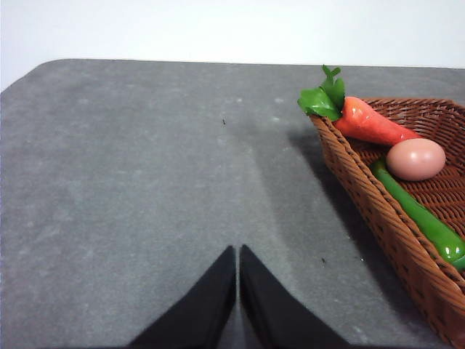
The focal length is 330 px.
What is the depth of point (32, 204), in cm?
31.6
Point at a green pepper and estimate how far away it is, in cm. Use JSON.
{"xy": [446, 240], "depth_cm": 23.4}
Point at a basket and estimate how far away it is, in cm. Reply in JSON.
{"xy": [431, 281], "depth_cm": 18.2}
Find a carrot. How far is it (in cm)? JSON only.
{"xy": [352, 116], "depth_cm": 36.3}
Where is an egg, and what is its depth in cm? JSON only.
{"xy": [417, 159], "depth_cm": 33.3}
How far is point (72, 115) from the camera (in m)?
0.47
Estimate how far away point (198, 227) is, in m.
0.30
